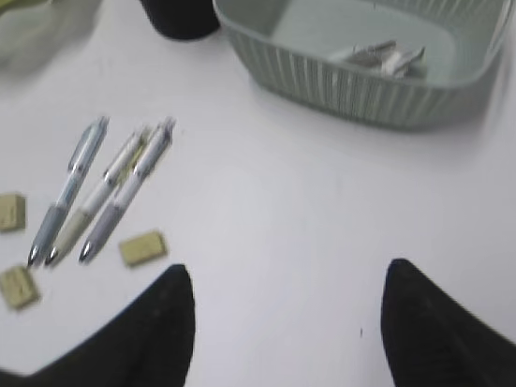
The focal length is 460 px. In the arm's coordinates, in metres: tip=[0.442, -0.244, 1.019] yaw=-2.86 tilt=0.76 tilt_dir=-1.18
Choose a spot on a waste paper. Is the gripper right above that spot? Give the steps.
Waste paper: at (378, 57)
Spot straight below the gripper: (314, 338)
Offset right in the image ≈ 0.060 m
Offset up in the image ≈ 0.225 m
Image right, in the arm's axes = (cos(yaw), sin(yaw)) = (cos(-2.86), sin(-2.86)) = (-0.961, -0.278)
Image up, in the arm's axes = (-sin(yaw), cos(yaw)) = (0.278, -0.961)
Move = offset right × image right + offset up × image up = 0.060 × (-0.961, -0.278) + 0.225 × (0.278, -0.961) = (0.005, -0.233) m
New position = tip + move = (0.442, -0.244) + (0.005, -0.233) = (0.447, -0.477) m
Distance to move = √(0.005² + (-0.233)²) = 0.233 m
Lined up (within 0.02 m)? 0.233 ≥ 0.02, so no
